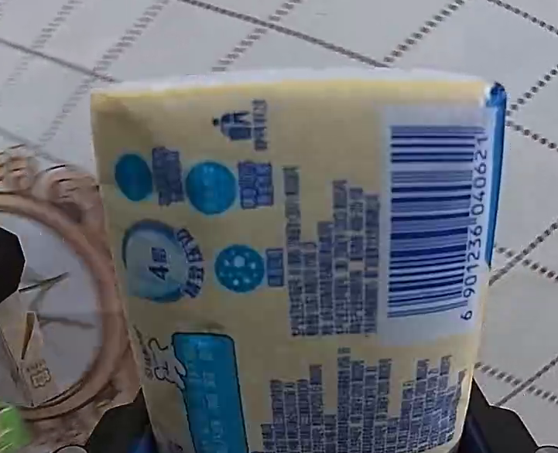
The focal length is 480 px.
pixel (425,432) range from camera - 8.3 cm
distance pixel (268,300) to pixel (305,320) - 0.7 cm
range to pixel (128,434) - 8.6 cm
